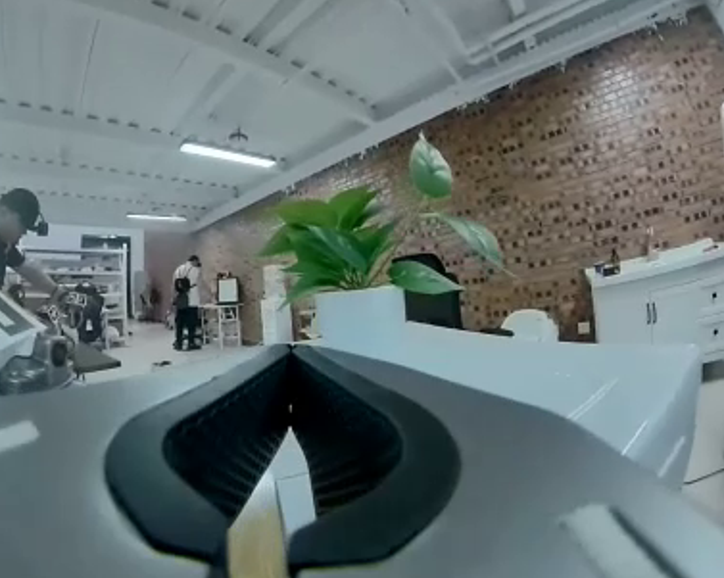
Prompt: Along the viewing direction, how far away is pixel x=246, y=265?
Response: About 426 cm from the camera.

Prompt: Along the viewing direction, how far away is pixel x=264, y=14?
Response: About 135 cm from the camera.

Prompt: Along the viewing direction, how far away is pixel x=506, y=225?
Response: About 232 cm from the camera.

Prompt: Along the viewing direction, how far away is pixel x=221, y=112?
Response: About 239 cm from the camera.

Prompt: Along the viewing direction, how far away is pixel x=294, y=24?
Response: About 148 cm from the camera.

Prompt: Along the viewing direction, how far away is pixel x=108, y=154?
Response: About 254 cm from the camera.

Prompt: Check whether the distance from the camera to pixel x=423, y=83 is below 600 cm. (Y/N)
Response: Y.

